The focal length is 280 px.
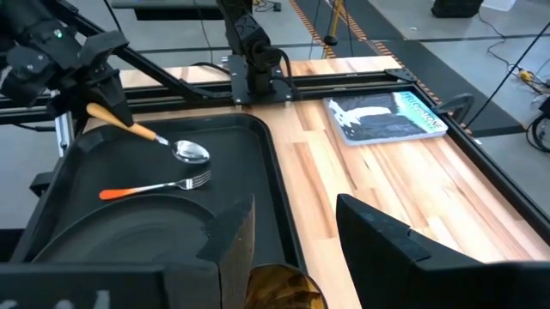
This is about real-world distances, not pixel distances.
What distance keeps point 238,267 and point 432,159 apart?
54.4 centimetres

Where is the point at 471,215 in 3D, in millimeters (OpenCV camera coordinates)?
(316, 94, 437)

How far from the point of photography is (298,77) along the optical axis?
676 millimetres

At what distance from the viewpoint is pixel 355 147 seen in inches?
21.11

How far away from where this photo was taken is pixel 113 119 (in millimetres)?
395

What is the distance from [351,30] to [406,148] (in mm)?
2984

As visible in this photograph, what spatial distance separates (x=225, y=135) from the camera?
54.7cm

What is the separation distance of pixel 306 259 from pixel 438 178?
0.29 meters

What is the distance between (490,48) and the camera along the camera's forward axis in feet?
9.65

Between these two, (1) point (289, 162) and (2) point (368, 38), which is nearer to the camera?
(1) point (289, 162)

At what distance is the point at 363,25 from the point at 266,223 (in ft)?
11.20

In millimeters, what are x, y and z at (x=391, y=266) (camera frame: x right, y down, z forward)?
(29, 27, 68)

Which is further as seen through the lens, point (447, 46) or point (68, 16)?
point (447, 46)

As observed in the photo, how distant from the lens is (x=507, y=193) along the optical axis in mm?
462

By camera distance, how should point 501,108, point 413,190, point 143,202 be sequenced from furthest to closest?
point 501,108 > point 413,190 > point 143,202

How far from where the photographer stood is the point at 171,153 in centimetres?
50.7

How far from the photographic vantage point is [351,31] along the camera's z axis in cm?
309.1

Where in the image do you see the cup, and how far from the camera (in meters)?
(279,291), 0.277 meters
